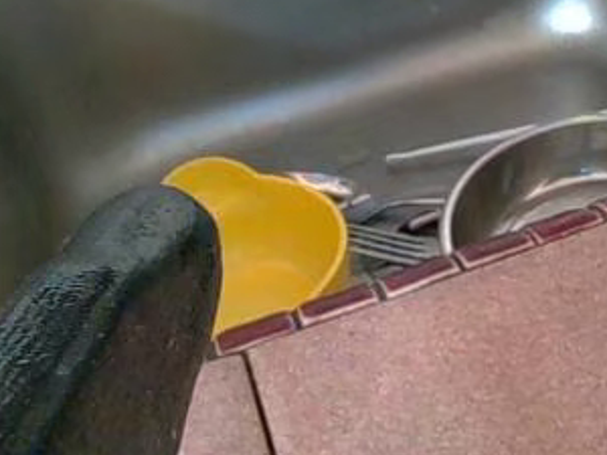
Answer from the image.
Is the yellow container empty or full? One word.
Empty
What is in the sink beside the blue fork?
The fork is silver, not blue.
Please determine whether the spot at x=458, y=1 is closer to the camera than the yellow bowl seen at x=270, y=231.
No.
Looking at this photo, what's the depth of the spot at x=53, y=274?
7.9 cm.
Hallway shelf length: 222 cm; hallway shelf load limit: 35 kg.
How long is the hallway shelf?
222 cm
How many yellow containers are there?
Just one
